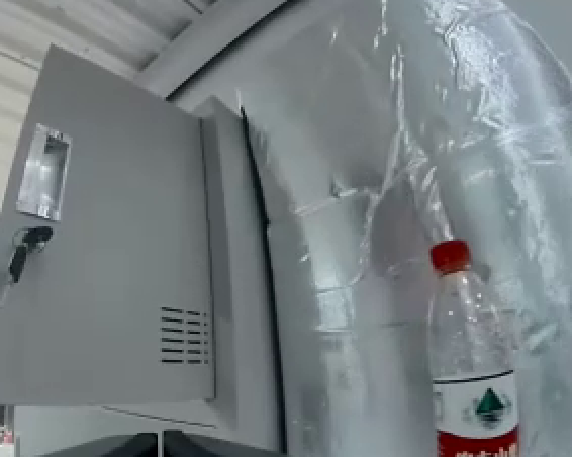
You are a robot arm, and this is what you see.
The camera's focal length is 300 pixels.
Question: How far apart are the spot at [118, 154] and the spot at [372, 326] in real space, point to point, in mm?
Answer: 341 mm

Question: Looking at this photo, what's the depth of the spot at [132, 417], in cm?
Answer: 35.7 cm

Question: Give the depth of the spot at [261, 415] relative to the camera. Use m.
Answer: 0.325 m

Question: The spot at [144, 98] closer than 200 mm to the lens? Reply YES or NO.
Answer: NO

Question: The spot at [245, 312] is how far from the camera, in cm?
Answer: 36.2 cm

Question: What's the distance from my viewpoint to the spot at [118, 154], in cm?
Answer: 30.9 cm

